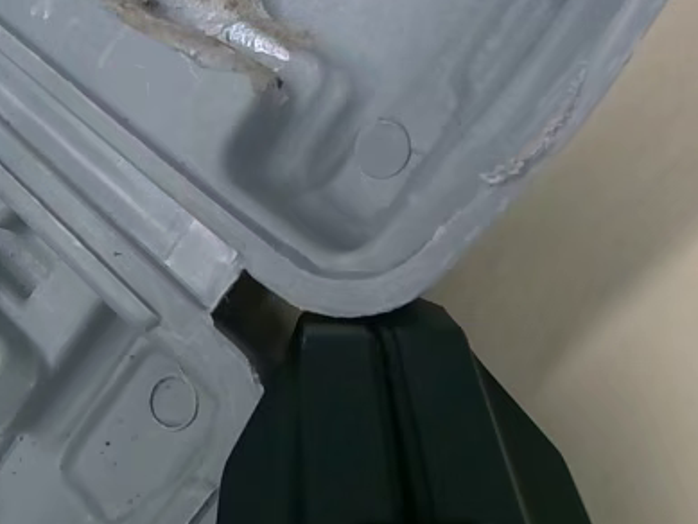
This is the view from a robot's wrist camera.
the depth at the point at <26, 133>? 98 millimeters.
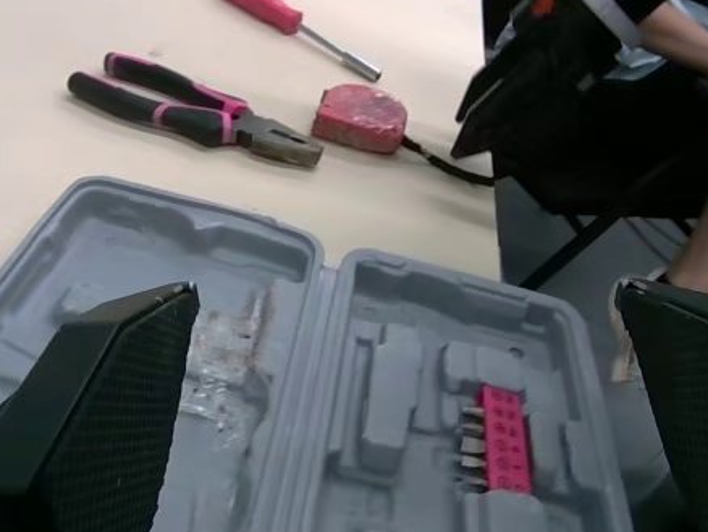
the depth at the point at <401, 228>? 367 millimeters.
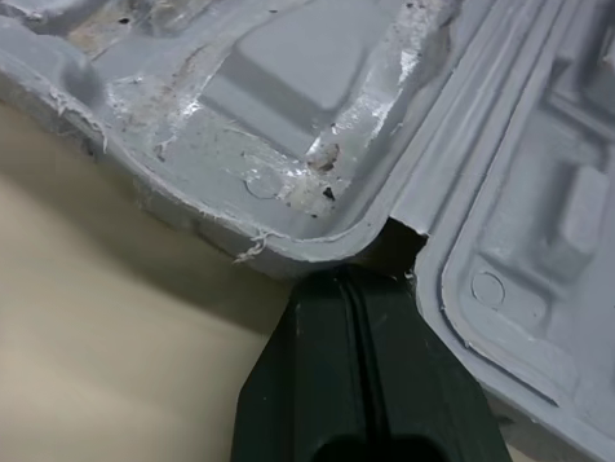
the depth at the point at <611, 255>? 117 millimeters.
